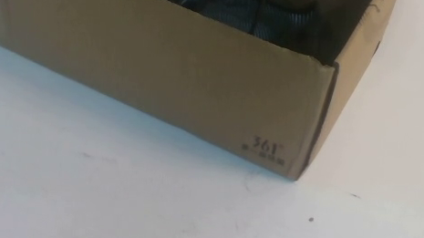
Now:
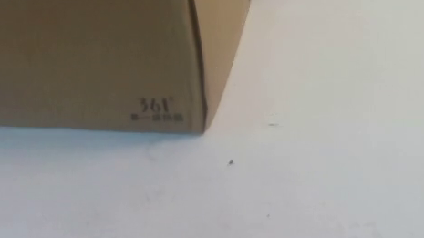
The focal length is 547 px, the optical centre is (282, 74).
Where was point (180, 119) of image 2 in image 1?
[282, 163]
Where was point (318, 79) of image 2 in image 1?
[409, 165]
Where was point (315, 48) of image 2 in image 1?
[414, 131]
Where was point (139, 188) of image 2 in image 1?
[232, 214]
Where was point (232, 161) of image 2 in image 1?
[312, 219]
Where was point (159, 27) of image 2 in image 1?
[296, 91]
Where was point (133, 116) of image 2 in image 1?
[244, 145]
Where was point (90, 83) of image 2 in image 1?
[221, 107]
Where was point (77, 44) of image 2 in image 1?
[225, 76]
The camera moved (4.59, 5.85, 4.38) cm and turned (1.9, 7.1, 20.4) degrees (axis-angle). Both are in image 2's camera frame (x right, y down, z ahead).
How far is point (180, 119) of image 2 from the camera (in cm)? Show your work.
In image 1: (282, 163)
Lens distortion: small
Corrected for the turn = (282, 163) rotated by (-1.9, -7.1, -20.4) degrees = (250, 188)
Parallax in x = 250 − 180 = 70 px
Pixels from centre = 250 − 282 = -32 px
Depth = (focal length × move right − pixels from centre × move ahead) / parallax = (547 × 4.59 − (-32) × 4.38) / 70 = (2510.73 − (-140.16)) / 70 = 2650.89 / 70 = 37.9 cm
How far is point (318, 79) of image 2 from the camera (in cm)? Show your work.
In image 1: (409, 165)
Lens distortion: small
Corrected for the turn = (409, 165) rotated by (-1.9, -7.1, -20.4) degrees = (367, 144)
Parallax in y = 144 − 79 = 65 px
Pixels from centre = 144 − 74 = 70 px
Depth = (focal length × move down − pixels from centre × move ahead) / parallax = (547 × 5.85 − 70 × 4.38) / 65 = (3199.95 − 306.6) / 65 = 2893.35 / 65 = 44.5 cm
